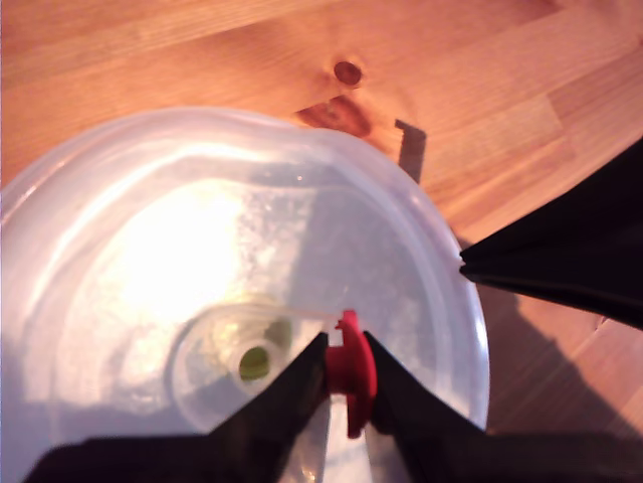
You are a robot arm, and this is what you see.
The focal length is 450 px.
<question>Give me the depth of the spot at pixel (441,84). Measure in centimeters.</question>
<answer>26.5 centimeters</answer>
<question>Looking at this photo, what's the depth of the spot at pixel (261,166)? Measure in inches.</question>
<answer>7.5 inches</answer>
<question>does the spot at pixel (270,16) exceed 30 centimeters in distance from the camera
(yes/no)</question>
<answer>no</answer>
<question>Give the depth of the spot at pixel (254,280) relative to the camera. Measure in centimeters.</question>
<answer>18.7 centimeters</answer>
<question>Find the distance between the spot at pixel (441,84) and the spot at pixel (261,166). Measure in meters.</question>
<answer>0.134 meters</answer>
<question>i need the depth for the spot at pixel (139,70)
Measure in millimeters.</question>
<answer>196 millimeters</answer>
